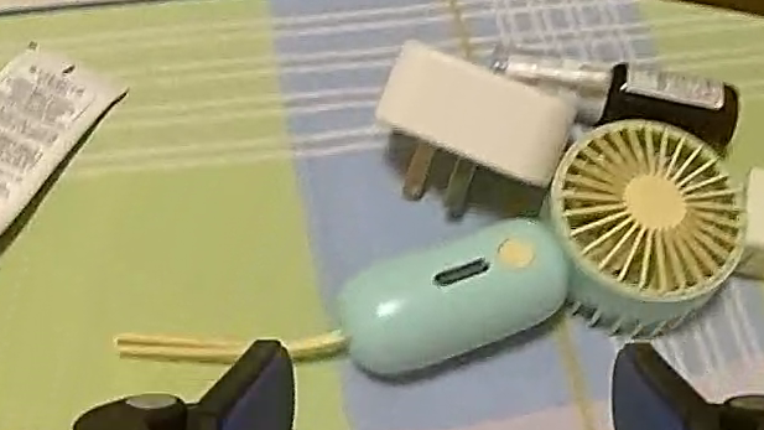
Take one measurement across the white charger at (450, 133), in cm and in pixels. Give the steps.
Physical size ~ 5.7 cm
Edge pixels: (376, 105), (553, 173)
Size in pixels = sqrt((553 - 376)**2 + (173 - 105)**2) = 190 px
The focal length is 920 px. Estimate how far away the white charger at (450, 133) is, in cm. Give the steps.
Distance from the camera = focal length * physical size / size in pixels = 920 * 5.7 / 190 = 27.6 cm
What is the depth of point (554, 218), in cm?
27.3
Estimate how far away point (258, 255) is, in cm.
28.4
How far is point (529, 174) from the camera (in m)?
0.27
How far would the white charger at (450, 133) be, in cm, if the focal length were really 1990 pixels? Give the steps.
Distance from the camera = focal length * physical size / size in pixels = 1990 * 5.7 / 190 = 59.7 cm
